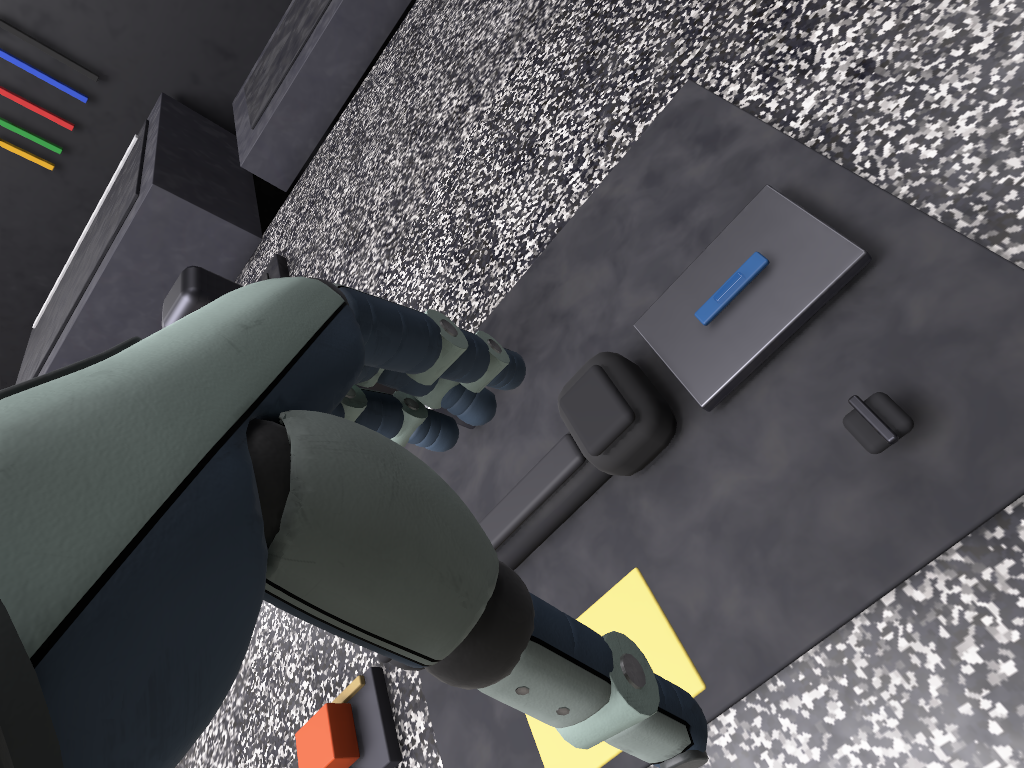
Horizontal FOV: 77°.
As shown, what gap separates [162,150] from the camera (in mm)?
1337

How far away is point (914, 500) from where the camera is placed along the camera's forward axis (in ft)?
1.154

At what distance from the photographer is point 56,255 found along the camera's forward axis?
69.74 inches

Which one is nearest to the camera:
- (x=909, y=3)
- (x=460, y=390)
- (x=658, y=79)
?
(x=460, y=390)

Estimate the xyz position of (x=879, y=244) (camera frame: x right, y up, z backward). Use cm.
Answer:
(23.5, 8.9, -41.3)

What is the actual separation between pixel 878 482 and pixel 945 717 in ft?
0.390

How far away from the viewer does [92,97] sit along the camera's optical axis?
1.571 metres

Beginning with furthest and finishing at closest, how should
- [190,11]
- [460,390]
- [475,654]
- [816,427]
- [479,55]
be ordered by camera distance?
1. [190,11]
2. [479,55]
3. [816,427]
4. [460,390]
5. [475,654]

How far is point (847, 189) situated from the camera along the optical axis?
44.2cm

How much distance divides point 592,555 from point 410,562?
1.404 ft

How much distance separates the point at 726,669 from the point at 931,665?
10.9cm

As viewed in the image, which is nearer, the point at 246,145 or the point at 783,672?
the point at 783,672

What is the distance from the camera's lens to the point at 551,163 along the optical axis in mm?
708

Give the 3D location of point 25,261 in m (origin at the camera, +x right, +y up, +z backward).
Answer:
(-1.319, 0.332, -1.754)

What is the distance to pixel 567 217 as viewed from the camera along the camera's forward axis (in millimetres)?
657

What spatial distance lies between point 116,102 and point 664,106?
155.2 cm

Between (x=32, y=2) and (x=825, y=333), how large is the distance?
1801 millimetres

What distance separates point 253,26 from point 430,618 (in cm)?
187.0

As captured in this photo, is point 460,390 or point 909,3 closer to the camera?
point 460,390

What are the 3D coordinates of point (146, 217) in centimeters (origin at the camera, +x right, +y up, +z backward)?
(-70.0, 31.9, -123.8)

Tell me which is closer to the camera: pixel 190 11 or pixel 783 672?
pixel 783 672

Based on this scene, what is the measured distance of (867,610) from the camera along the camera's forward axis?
35.5 cm

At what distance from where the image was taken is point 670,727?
0.357 feet
